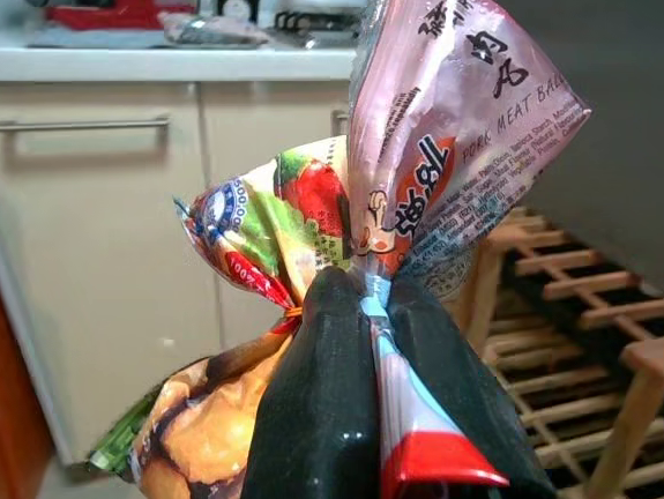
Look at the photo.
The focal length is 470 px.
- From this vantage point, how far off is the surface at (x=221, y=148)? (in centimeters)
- 66.7cm
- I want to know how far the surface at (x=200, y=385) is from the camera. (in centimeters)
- 10.5cm
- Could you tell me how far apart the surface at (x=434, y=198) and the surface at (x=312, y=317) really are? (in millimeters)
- 35mm
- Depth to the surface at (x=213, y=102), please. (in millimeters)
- 635mm
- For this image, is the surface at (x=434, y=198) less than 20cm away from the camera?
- yes
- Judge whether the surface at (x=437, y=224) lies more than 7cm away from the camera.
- yes
